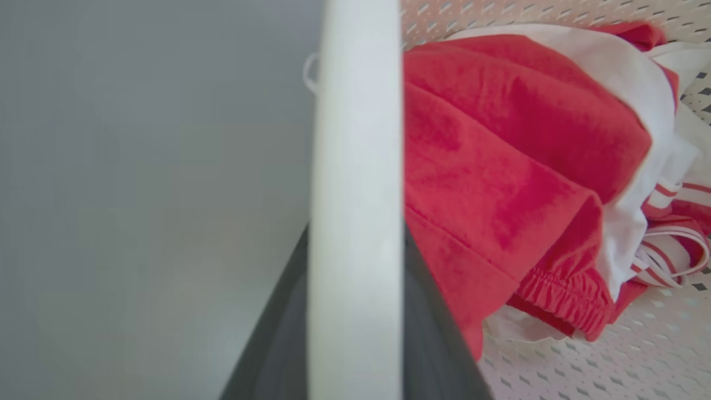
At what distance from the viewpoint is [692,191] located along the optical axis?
7.12 inches

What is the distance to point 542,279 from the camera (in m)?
0.154

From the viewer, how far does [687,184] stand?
0.181 metres

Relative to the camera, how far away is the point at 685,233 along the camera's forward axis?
0.578 ft

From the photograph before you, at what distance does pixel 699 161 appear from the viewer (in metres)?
0.177
